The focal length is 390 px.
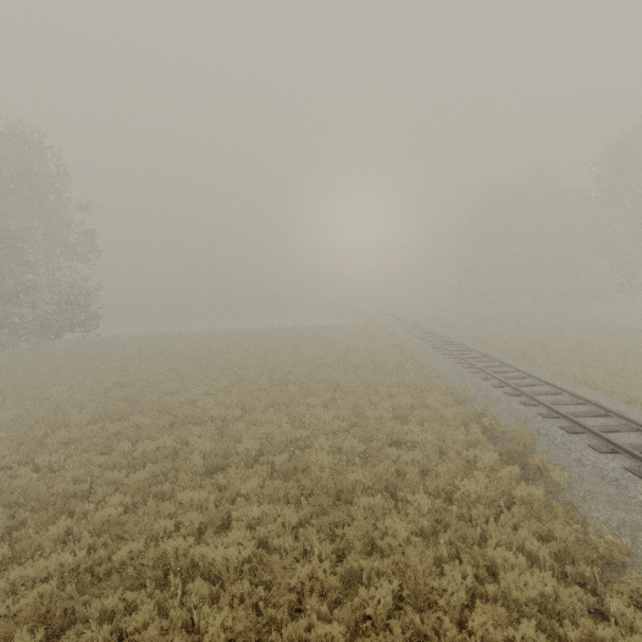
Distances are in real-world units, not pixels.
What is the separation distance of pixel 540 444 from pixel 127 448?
1125 centimetres

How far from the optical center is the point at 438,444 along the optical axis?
10970 mm

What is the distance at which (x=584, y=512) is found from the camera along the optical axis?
7.37 m

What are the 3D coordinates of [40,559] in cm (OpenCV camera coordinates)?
(-446, 380, 663)

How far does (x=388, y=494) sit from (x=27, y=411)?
15.1 metres

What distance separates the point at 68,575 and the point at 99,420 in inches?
336

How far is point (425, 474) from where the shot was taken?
32.8 ft

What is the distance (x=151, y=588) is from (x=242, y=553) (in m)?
1.40

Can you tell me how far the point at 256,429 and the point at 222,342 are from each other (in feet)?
74.4

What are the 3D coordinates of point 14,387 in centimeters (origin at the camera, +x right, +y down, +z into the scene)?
(-1531, 329, 2041)

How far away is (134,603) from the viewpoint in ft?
20.2

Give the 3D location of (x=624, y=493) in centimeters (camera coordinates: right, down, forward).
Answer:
(604, 342, 767)

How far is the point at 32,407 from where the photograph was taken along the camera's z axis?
16859mm

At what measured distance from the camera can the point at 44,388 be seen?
782 inches

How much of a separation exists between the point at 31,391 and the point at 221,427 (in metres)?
11.3

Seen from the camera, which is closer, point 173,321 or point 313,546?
point 313,546

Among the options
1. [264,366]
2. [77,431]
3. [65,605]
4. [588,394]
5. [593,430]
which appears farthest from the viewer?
[264,366]

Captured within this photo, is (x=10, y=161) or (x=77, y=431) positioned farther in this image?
(x=10, y=161)

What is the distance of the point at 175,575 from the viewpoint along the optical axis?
21.3 feet

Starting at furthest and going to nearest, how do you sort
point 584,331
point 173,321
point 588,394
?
point 173,321
point 584,331
point 588,394

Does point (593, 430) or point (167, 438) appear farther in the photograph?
point (167, 438)

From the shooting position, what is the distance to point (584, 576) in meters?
6.24
